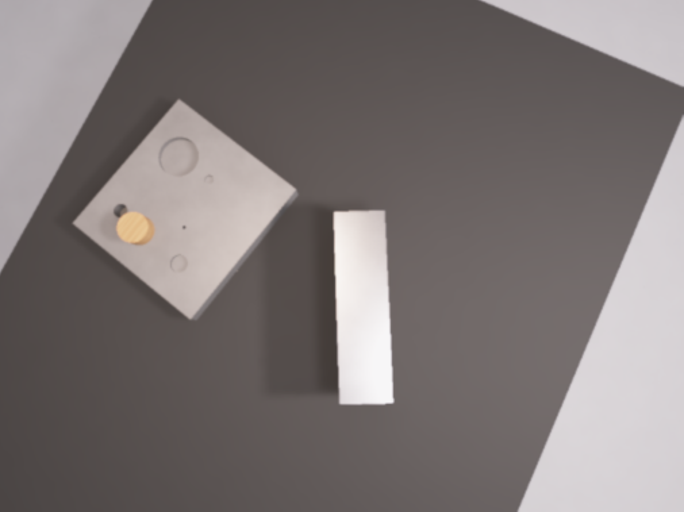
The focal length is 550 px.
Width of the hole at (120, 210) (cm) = 1.7 cm
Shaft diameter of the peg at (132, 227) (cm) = 3.7 cm
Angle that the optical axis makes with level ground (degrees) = 83 deg
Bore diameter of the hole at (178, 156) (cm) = 5.0 cm
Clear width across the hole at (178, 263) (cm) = 2.2 cm
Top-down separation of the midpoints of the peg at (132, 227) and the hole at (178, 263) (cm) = 6.4 cm
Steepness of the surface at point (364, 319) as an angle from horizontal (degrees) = 0 deg
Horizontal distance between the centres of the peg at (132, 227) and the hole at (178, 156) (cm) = 10.3 cm
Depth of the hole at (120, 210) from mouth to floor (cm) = 2.0 cm
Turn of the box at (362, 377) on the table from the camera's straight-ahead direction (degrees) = 2 deg
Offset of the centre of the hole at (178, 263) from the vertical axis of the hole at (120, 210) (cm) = 9.9 cm
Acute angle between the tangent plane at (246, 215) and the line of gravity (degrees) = 90 deg
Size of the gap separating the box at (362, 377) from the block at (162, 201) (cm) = 6.3 cm
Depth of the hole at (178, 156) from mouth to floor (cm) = 1.0 cm
